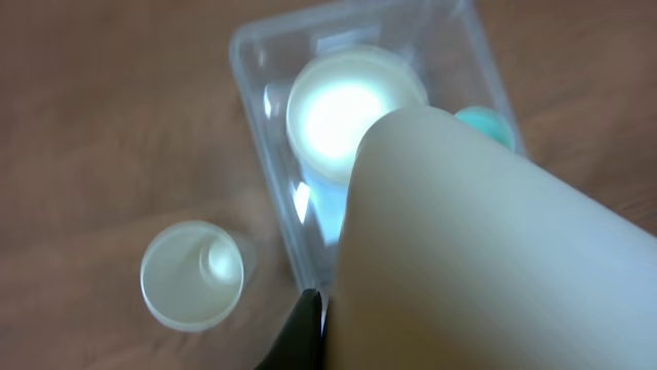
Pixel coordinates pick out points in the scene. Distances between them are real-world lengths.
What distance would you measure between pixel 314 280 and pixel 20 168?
0.433 meters

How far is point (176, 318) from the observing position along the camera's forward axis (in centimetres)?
29.3

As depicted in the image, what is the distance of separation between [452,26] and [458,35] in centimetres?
1.4

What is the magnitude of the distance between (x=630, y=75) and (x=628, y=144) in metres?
0.115

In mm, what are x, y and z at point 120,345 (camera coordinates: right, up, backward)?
(-277, -211, -436)

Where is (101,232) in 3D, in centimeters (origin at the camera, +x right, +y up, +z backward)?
(-31.3, -6.3, -45.1)

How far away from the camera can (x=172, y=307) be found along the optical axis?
0.305 m

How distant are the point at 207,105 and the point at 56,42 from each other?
0.772 ft

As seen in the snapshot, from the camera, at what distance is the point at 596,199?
1.662ft

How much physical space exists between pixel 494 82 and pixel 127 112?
48.4 centimetres

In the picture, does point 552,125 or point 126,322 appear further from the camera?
point 552,125

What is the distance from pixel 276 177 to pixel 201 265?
19.2 cm

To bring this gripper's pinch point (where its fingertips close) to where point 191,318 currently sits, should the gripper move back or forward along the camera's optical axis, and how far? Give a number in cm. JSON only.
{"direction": "forward", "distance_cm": 20.3}

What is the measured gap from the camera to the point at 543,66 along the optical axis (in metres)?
0.526

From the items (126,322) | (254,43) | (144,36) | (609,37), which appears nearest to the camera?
(254,43)

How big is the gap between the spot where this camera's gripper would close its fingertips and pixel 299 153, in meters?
0.300

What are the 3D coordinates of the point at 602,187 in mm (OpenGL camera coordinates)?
(419, -2, -509)

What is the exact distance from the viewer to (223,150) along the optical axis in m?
0.475

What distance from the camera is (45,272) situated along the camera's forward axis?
1.443 ft

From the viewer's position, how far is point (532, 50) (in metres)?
0.528

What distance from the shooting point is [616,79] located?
0.533m

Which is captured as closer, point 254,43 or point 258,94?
point 254,43

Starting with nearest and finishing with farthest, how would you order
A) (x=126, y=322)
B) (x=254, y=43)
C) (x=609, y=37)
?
(x=254, y=43)
(x=126, y=322)
(x=609, y=37)

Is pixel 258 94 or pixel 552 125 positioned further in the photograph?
pixel 552 125

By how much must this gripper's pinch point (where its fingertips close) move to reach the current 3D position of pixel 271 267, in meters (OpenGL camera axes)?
(-0.080, -0.079, -0.366)

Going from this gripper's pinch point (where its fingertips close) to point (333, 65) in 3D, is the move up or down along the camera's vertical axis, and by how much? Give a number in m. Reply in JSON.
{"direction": "up", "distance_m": 0.182}

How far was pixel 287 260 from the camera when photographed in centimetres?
46.4
